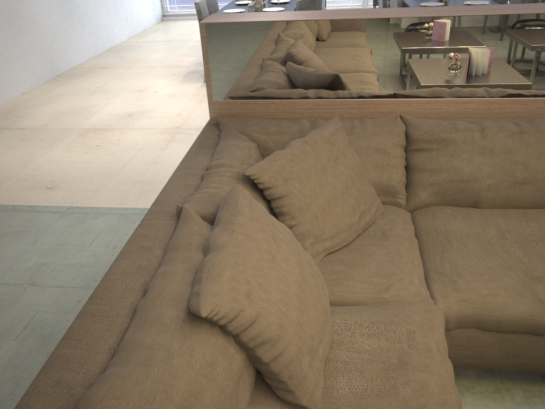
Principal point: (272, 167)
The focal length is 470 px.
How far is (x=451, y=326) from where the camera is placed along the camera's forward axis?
130 cm

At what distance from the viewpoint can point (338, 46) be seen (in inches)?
72.5

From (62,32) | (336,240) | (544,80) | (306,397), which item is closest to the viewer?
(306,397)

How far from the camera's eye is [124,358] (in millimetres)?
841

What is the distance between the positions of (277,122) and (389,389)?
1050mm

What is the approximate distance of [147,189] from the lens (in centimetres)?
276

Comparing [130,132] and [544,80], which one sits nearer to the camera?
[544,80]

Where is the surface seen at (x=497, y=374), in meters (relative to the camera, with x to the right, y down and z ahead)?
(0.73, 0.67, 1.52)

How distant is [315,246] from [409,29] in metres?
0.92

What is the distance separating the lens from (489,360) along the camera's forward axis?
135cm

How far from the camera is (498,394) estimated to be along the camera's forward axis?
146cm

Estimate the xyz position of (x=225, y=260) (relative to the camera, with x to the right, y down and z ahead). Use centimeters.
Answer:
(-10, 20, 102)

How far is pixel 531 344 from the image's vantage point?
1.30 meters

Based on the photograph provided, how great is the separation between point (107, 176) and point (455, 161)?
6.96 feet

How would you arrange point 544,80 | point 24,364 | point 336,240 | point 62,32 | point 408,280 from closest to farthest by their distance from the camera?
point 408,280
point 336,240
point 24,364
point 544,80
point 62,32

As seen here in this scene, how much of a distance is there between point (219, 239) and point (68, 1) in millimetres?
5329

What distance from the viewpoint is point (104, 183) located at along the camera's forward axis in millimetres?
2853

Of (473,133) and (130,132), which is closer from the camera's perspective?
(473,133)

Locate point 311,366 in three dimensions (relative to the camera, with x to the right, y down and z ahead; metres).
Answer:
(0.09, 0.43, 1.02)

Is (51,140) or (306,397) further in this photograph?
(51,140)

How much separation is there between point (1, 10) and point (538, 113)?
454cm

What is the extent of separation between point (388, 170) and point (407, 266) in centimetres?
39

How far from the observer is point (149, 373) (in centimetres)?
81
